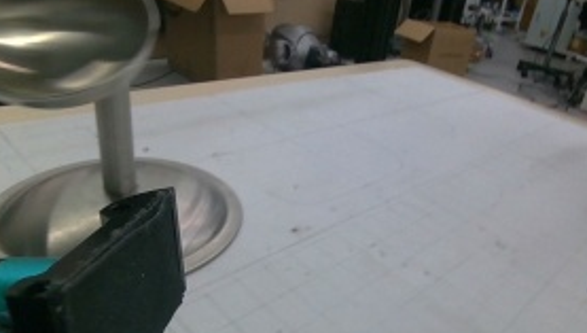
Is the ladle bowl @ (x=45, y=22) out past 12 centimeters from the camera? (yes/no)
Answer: yes
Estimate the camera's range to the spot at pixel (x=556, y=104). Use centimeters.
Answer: 320 centimeters.
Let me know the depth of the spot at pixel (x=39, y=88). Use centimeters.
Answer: The depth is 21 centimeters.
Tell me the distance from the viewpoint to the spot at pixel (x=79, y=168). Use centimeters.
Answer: Roughly 33 centimeters.
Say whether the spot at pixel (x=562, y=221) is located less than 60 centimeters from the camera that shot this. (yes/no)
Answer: yes
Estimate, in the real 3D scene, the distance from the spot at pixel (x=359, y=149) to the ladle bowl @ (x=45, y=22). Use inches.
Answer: The distance is about 11 inches.
